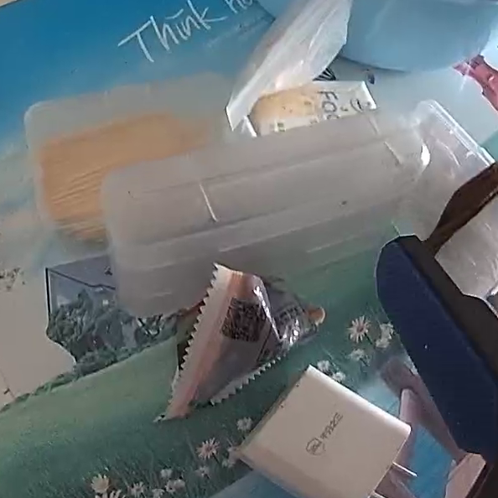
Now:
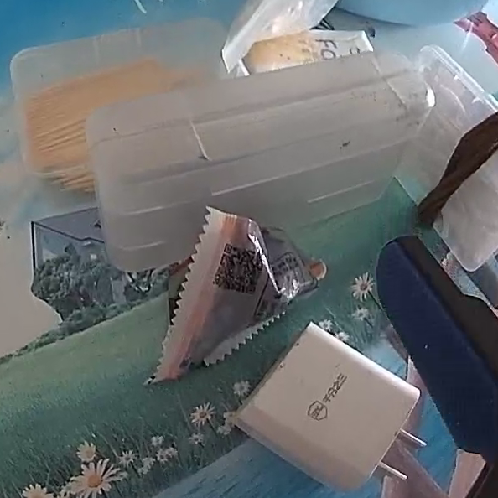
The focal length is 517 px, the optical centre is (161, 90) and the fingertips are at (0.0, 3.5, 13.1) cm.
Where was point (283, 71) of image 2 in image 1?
[286, 133]
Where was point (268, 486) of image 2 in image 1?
out of view
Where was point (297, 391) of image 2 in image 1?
[297, 428]
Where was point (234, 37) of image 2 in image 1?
[238, 93]
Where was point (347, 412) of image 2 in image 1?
[342, 448]
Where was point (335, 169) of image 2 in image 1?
[334, 224]
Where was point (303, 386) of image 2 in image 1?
[302, 424]
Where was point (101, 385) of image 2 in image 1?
[113, 422]
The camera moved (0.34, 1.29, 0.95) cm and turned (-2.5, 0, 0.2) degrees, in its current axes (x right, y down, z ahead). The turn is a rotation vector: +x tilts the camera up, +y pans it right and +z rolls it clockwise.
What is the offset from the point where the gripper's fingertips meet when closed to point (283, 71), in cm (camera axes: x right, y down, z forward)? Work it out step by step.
Same point in image 1: (286, 133)
Lens distortion: small
Without the rotation = (286, 133) rotated by (2.5, 0, -0.2) degrees = (286, 110)
Disparity in y = 110 - 71 = 39 px
Pixels from centre = 110 - 90 = 20 px
Depth = (focal length × move down - pixels from centre × move ahead) / disparity = (517 × 1.29 - 20 × 0.95) / 39 = (666.93 - 19) / 39 = 647.93 / 39 = 16.6 cm
Right of the camera = (x - centre x) × depth / focal length = (283 - 161) × 16.6 / 517 = 3.9 cm
Down from the camera = (y - centre y) × depth / focal length = (71 - 90) × 16.6 / 517 = -0.6 cm
Offset = (right, down, depth) - fingertips = (3.9, -0.6, 16.6) - (0.0, 3.5, 13.1) = (3.9, -4.1, 3.5) cm
Between the fingers? no
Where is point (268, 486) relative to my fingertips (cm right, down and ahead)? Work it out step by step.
Same point in image 1: out of view, so can't triangulate
Estimated depth ≈ 12.6 cm
Right of the camera ≈ 3.4 cm
Down from the camera ≈ 12.6 cm
Offset = (right, down, depth) - fingertips = (3.4, 12.6, 12.6) - (0.0, 3.5, 13.1) = (3.4, 9.1, -0.5) cm
Between the fingers? no
